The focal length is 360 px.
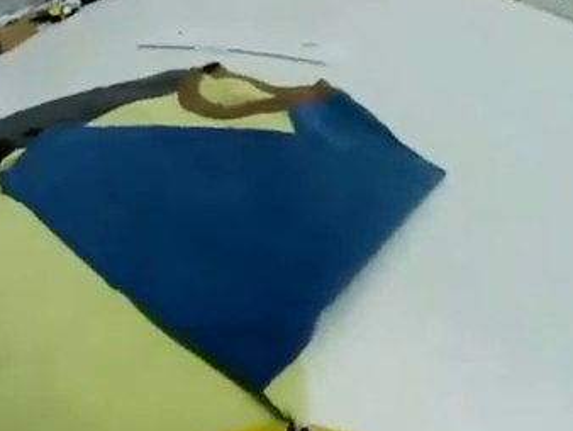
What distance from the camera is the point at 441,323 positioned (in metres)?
0.134

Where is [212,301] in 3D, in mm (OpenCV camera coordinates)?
(-31, 35, 144)

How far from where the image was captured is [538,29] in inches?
16.72

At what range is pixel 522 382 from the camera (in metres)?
0.110

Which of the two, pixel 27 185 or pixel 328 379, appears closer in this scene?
pixel 328 379

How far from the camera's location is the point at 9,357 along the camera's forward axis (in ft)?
0.431

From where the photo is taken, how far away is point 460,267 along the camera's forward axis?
0.151 m

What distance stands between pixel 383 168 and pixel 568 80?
0.312 m

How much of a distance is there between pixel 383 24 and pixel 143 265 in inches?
15.49

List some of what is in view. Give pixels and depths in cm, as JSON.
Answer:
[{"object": "garment", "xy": [50, 331], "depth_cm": 14.3}]

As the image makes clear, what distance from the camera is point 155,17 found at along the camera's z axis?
1.846 feet

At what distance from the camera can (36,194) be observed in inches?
8.53

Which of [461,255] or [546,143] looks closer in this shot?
[461,255]

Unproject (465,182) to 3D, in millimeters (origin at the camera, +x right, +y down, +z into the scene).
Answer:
(102, -21, 189)

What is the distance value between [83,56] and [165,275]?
50.8 cm

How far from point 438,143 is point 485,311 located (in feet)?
0.393

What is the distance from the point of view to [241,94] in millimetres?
267

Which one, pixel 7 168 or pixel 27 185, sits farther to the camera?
pixel 7 168
